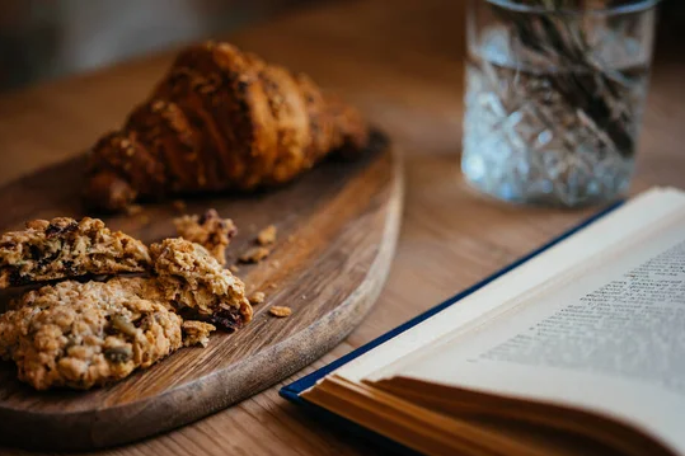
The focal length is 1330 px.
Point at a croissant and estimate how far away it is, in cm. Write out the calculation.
Pixel: (219, 131)
Edges: (89, 161), (356, 111)
Span in pixels = √((356 − 89)² + (161 − 111)²) = 272 px
Real span ≈ 12.7 cm
Distance = focal length × real span / span in pixels = 1330 × 12.7 / 272 = 62.1 cm
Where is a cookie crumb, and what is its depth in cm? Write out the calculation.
Pixel: (207, 231)
Edges: (174, 219), (230, 240)
Span in pixels = √((230 − 174)² + (240 − 219)²) = 60 px
Real span ≈ 2.6 cm
Distance = focal length × real span / span in pixels = 1330 × 2.6 / 60 = 57.6 cm
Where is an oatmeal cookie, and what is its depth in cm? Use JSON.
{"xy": [83, 334], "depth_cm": 48.5}
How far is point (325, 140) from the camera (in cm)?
64.3
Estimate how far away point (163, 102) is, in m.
0.62
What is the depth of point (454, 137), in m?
0.74
